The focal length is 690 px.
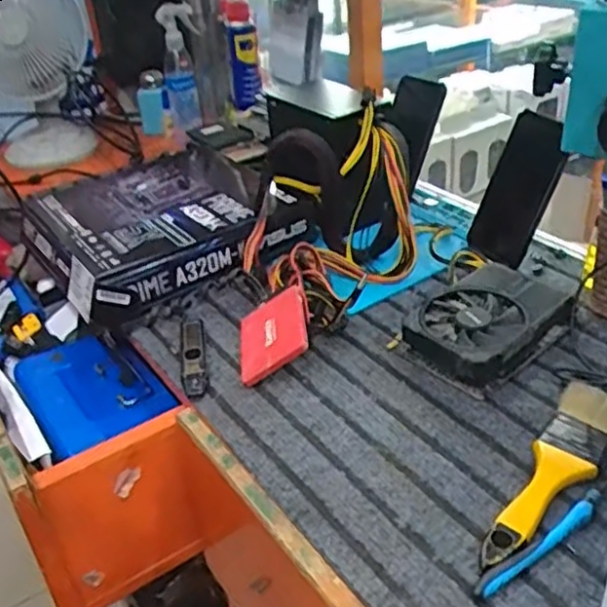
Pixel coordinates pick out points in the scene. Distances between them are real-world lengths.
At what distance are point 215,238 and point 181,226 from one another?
0.191 ft

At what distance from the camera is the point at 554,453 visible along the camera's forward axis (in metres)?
0.516

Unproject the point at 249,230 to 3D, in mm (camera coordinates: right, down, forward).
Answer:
(-61, -83, 782)

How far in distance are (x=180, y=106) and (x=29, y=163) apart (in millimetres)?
276

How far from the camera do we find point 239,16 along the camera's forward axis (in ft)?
3.756

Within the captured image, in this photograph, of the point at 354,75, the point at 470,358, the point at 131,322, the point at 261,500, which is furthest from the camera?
the point at 354,75

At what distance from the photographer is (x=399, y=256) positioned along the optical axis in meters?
0.768

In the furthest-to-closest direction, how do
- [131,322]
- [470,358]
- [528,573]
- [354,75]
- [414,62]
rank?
1. [414,62]
2. [354,75]
3. [131,322]
4. [470,358]
5. [528,573]

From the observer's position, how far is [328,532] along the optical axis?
1.596ft

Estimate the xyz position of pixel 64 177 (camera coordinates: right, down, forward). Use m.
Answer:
(-0.376, -0.198, 1.089)

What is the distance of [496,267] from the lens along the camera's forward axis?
2.260 ft

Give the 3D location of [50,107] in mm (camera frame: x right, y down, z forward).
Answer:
(-445, -344, 1210)

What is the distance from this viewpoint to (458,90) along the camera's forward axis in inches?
54.60

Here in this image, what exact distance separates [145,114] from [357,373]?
2.544 feet

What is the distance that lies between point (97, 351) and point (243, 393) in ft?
0.839

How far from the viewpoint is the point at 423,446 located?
0.549 metres

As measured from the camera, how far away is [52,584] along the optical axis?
0.607 meters

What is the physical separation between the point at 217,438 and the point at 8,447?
177 mm

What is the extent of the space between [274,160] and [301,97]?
312mm

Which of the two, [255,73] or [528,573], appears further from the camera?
[255,73]

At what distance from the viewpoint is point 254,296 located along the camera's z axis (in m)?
0.766

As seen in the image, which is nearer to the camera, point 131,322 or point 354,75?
point 131,322
